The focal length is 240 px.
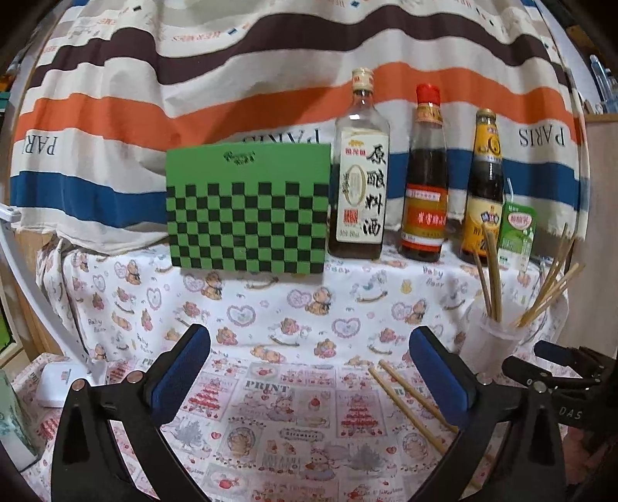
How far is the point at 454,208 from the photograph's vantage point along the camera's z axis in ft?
1.00

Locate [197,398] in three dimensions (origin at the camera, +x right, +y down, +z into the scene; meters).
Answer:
(-0.128, 0.163, 0.218)

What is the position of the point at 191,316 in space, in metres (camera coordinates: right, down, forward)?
(-0.154, 0.078, 0.280)

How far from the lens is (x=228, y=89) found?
0.765 feet

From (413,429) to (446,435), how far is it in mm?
40

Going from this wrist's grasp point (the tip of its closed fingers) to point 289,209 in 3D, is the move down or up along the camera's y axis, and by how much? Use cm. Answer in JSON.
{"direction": "up", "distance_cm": 8.1}

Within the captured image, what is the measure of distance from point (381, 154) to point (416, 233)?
4.42 inches

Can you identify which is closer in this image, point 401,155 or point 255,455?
point 255,455

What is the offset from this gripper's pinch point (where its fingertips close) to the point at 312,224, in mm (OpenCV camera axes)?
(5, -67, 95)

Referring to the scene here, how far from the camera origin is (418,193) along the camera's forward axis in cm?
27.4

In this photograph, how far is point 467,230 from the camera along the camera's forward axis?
29.2cm

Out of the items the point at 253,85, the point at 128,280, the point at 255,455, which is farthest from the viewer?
the point at 128,280

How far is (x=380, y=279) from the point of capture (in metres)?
0.27

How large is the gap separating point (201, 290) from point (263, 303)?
8.0cm

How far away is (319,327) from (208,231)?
0.565 feet

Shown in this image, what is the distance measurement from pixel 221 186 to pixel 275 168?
0.06 metres

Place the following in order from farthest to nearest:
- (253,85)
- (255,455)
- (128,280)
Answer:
1. (128,280)
2. (253,85)
3. (255,455)

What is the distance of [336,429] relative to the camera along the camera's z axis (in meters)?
0.20

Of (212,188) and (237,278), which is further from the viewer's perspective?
(237,278)

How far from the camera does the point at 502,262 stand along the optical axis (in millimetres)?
297

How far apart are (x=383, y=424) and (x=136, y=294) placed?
14.08 inches

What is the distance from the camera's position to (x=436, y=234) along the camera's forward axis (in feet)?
0.92

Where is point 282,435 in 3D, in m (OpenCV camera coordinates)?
(-0.025, 0.177, 0.187)

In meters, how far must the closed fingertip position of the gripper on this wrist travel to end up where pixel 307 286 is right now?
0.14

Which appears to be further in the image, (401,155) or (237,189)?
(401,155)

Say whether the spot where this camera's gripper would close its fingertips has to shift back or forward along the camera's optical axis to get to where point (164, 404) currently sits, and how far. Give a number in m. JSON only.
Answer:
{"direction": "back", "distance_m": 0.072}

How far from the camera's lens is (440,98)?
262mm
